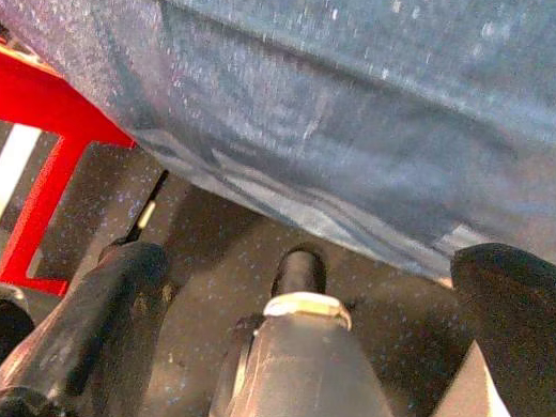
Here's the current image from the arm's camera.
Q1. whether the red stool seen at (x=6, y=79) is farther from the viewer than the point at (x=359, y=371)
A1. yep

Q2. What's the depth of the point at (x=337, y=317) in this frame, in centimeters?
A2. 30.2 centimeters.

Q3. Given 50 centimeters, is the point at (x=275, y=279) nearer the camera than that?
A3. nope

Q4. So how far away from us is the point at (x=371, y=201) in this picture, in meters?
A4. 0.213 meters from the camera.

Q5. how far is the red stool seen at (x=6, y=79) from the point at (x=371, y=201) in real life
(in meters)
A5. Estimated: 0.406 meters.

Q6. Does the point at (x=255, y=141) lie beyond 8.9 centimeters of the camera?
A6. yep

